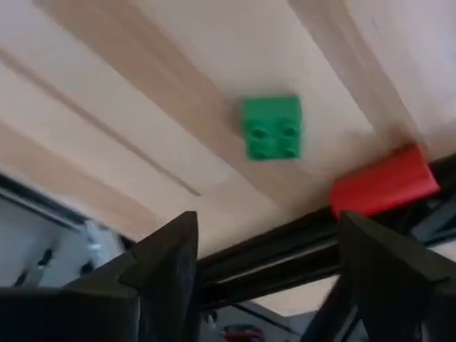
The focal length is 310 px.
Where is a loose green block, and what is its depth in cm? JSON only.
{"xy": [272, 128], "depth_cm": 17.2}
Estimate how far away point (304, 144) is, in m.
0.20
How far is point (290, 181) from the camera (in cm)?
22.6
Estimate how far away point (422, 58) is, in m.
0.15
